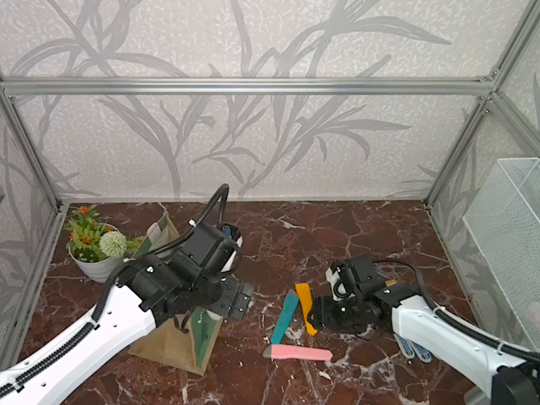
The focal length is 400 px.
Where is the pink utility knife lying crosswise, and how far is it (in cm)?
(272, 351), 91.2 cm
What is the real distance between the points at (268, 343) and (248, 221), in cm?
39.4
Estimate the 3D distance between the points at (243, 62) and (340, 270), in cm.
54.6
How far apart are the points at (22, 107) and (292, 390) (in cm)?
95.3
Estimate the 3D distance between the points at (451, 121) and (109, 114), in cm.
91.5
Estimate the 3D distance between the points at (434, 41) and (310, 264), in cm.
60.6
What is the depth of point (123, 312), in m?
0.470
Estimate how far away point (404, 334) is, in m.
0.602
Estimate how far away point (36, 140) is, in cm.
109.3
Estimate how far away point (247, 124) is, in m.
1.070
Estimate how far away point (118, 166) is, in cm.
116.8
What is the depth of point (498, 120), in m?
0.941
